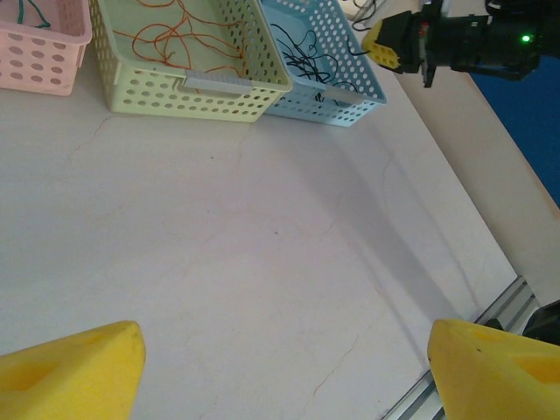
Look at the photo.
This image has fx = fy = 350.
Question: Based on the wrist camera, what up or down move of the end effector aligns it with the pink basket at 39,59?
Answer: up 6.2 cm

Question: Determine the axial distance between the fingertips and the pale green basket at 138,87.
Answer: about 28.8 cm

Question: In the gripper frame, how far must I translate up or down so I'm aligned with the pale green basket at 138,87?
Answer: up 3.5 cm

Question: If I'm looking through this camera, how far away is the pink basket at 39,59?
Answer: about 29.0 cm

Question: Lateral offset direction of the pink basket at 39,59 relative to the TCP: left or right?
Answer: left

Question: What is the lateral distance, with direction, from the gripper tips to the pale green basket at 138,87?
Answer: left 14.4 cm

